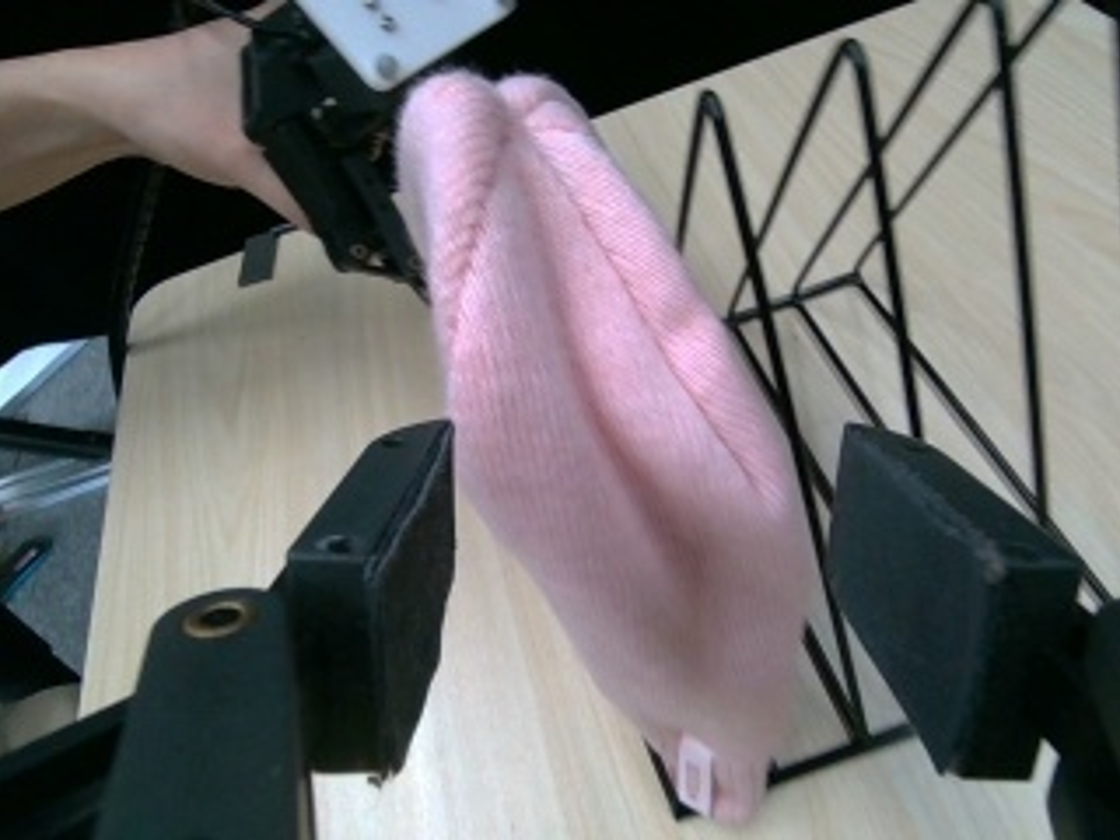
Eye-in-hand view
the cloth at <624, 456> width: 5.8 cm
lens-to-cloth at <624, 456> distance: 14.4 cm
